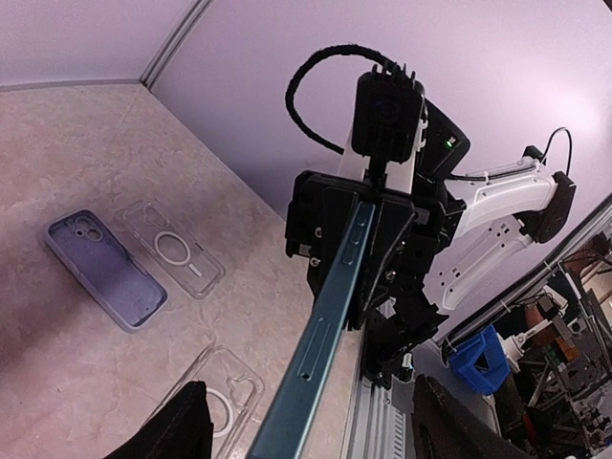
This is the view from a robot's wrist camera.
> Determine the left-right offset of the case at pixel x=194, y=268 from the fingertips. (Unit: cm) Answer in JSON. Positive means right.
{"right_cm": -14.7}
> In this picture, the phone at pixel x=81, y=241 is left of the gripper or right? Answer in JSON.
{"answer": "left"}
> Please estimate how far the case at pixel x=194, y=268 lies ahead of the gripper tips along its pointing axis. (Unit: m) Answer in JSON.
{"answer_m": 0.299}
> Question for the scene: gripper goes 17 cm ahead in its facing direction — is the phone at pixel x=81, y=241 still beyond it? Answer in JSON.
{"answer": true}
